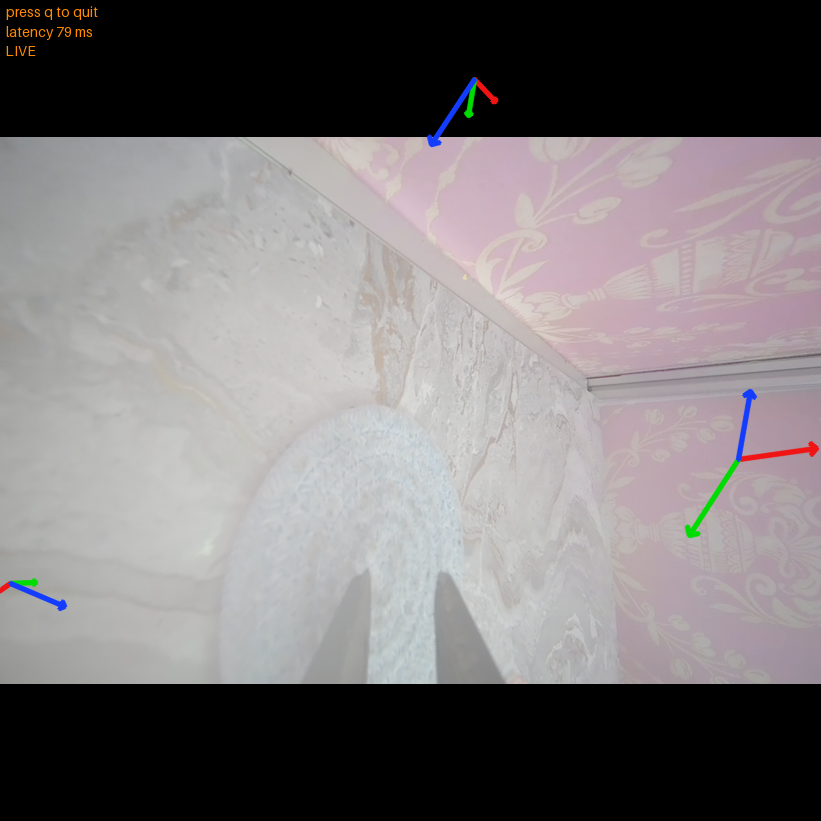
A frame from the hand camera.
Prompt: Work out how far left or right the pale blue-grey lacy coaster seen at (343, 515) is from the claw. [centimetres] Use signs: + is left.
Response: 1.8

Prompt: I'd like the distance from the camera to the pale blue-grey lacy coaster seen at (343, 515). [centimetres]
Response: 10.5

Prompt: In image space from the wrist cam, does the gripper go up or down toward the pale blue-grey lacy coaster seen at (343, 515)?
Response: up

